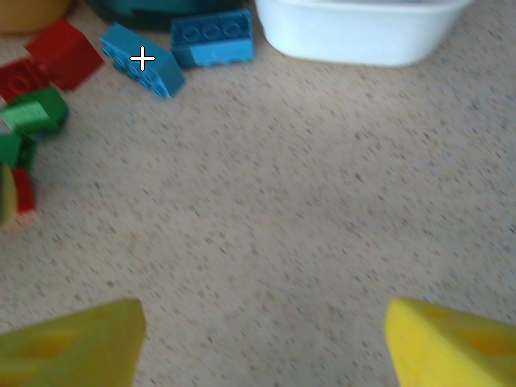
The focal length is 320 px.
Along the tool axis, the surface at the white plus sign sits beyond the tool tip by 185 millimetres.
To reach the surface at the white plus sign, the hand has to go left.
